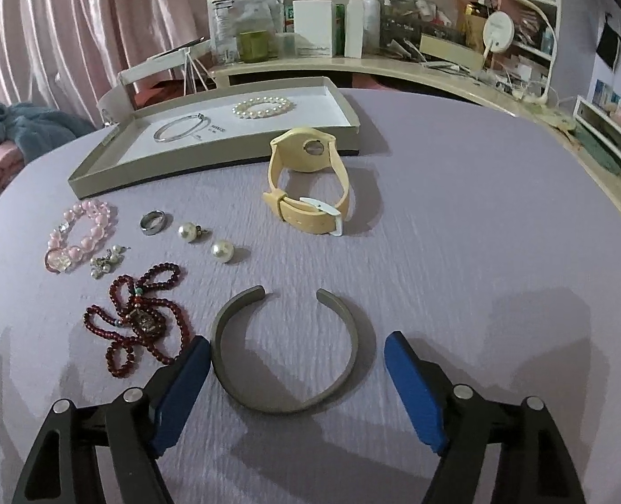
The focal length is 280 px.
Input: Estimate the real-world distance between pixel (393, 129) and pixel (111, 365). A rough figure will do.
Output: 32 centimetres
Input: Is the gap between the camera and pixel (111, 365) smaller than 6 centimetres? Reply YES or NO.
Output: NO
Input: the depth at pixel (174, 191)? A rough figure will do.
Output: 21 centimetres
